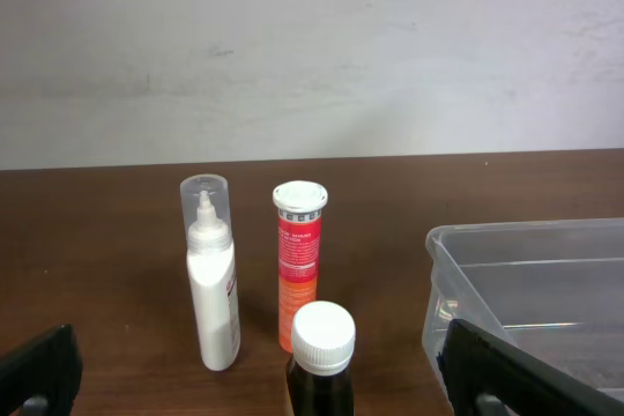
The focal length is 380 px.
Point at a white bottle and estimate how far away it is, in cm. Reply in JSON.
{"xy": [210, 254], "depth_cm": 24.3}
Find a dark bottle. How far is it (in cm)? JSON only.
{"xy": [324, 328], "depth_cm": 17.5}
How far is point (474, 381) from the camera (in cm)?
8.2
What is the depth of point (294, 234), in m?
0.24
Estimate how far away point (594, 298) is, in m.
0.30
